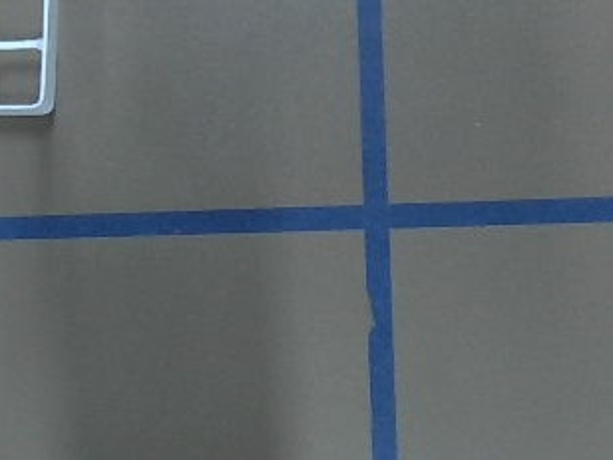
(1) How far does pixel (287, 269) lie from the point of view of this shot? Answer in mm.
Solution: 372 mm.
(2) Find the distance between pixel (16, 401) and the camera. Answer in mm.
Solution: The camera is 375 mm from pixel (16, 401).
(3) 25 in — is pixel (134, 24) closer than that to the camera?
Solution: yep
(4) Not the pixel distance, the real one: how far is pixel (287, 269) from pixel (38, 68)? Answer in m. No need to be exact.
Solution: Roughly 0.13 m in a straight line.
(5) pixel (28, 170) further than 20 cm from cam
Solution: yep
